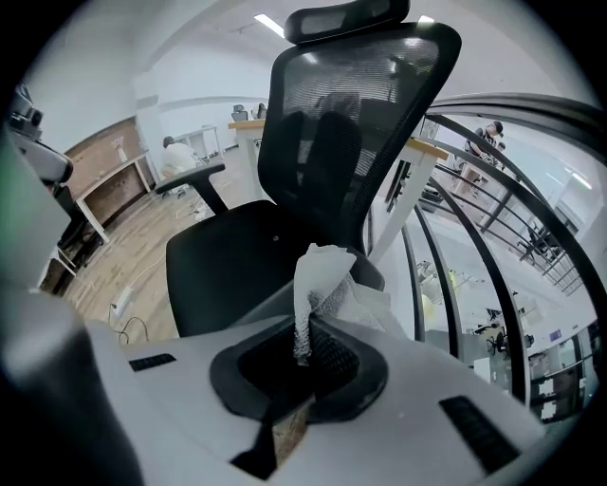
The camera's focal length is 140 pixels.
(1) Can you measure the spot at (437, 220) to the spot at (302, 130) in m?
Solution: 1.630 m or so.
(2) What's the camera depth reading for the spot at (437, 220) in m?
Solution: I'd estimate 1.161 m.
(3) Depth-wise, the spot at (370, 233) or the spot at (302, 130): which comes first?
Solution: the spot at (302, 130)
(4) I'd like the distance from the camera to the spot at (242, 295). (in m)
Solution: Close to 0.310 m.
